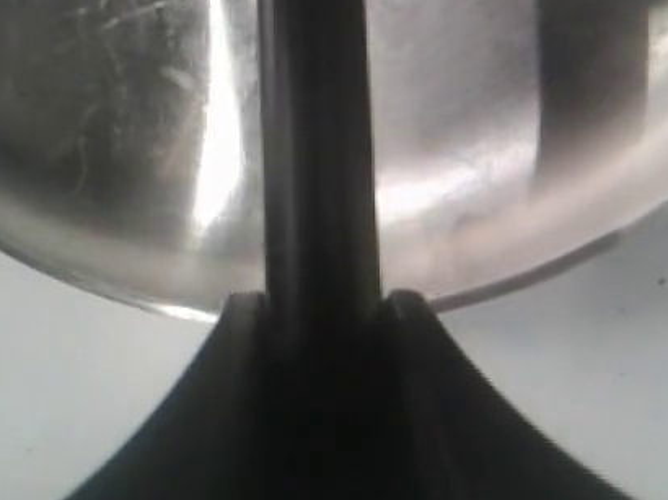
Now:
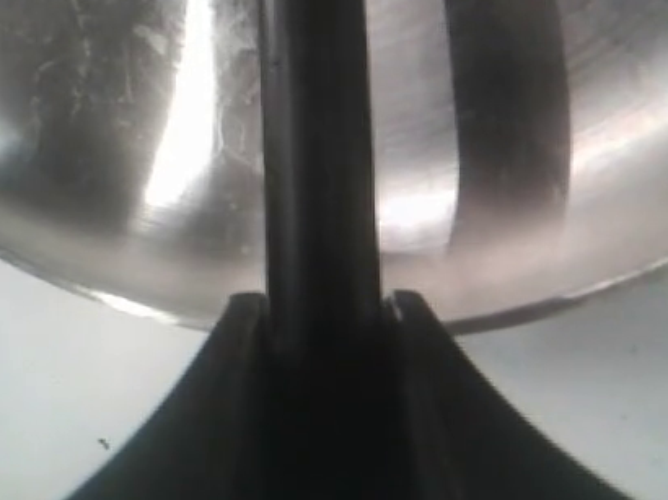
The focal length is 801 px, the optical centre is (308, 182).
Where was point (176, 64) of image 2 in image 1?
[202, 97]
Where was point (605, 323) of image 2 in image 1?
[597, 293]
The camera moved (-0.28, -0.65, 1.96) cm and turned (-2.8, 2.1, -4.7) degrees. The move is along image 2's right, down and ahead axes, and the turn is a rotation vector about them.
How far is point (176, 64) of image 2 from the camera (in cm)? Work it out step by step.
Match in image 1: (202, 97)
Lens distortion: small
Corrected for the turn = (202, 97) rotated by (2.8, -2.1, 4.7) degrees = (180, 47)
Disparity in y = 47 − 64 = -17 px
Pixels from centre = 47 − 182 = -135 px
Depth = (focal length × move down − pixels from centre × move ahead) / disparity = (801 × (-0.65) − (-135) × 1.96) / (-17) = (-520.65 − (-264.6)) / (-17) = -256.05 / (-17) = 15.1 cm
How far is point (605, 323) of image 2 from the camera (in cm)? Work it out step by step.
Match in image 1: (597, 293)
Lens distortion: small
Corrected for the turn = (597, 293) rotated by (2.8, -2.1, 4.7) degrees = (554, 274)
Disparity in x = 554 − 605 = -51 px
Pixels from centre = 554 − 308 = 246 px
Depth = (focal length × move right − pixels from centre × move ahead) / disparity = (801 × (-0.28) − 246 × 1.96) / (-51) = (-224.28 − 482.16) / (-51) = -706.44 / (-51) = 13.9 cm
